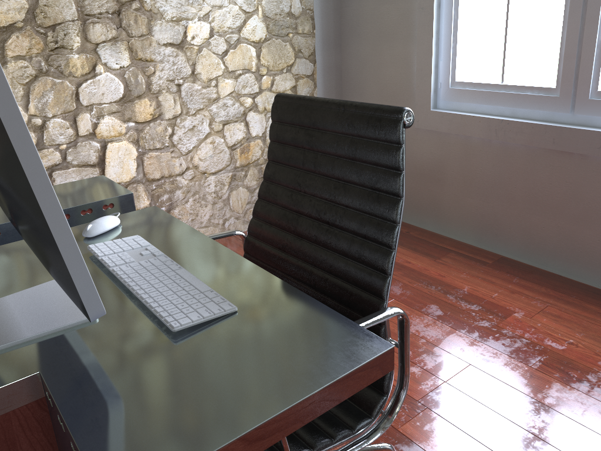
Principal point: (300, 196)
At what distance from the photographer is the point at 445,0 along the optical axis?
8.97ft

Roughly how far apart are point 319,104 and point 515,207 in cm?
180

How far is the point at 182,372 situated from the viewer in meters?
0.73

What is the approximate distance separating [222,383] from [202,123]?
225 cm

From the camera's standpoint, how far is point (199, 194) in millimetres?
2907

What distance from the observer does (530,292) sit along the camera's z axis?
7.59ft

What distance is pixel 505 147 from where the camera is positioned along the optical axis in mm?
2587

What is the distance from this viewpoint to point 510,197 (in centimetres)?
263

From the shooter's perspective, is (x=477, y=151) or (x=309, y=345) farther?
(x=477, y=151)

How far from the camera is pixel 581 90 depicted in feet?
7.56

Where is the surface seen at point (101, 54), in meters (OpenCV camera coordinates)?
(-0.92, -0.66, 2.41)

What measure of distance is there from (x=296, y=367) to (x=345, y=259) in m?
0.42

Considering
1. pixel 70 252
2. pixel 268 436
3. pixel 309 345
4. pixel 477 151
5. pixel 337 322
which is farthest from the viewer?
pixel 477 151

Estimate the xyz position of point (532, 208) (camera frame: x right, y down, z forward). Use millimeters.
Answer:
(1136, 58, 2551)

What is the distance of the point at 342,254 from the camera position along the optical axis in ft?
3.68

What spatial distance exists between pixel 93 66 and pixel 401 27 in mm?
1647

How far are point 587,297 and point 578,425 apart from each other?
2.73ft

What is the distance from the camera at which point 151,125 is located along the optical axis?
8.68ft

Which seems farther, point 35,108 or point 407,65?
point 407,65

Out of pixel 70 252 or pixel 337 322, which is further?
pixel 337 322

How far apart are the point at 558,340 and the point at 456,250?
845mm

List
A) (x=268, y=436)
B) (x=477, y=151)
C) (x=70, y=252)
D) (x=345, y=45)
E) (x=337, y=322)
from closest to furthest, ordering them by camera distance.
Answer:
1. (x=268, y=436)
2. (x=70, y=252)
3. (x=337, y=322)
4. (x=477, y=151)
5. (x=345, y=45)

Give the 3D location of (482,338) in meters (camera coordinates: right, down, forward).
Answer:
(0.70, 0.55, 2.00)
